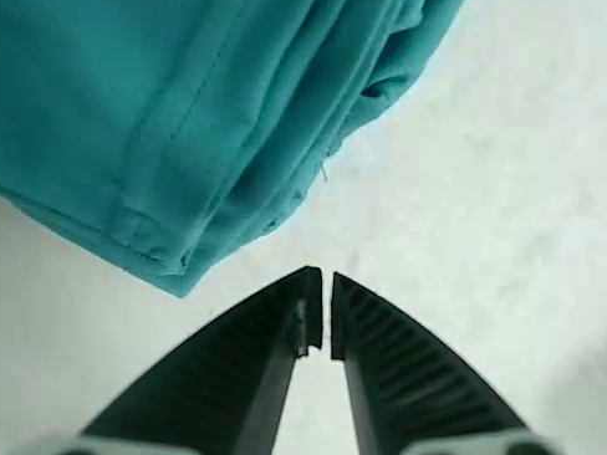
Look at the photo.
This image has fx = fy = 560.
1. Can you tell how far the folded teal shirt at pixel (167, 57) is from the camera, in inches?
around 5.0 inches
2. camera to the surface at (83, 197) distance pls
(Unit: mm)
around 138 millimetres
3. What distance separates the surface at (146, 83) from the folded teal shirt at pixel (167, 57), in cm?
around 0.8 centimetres
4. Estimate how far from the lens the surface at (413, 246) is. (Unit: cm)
around 16.4 centimetres
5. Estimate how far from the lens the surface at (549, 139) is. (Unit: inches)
around 5.6 inches
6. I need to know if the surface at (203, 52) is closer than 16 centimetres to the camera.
yes
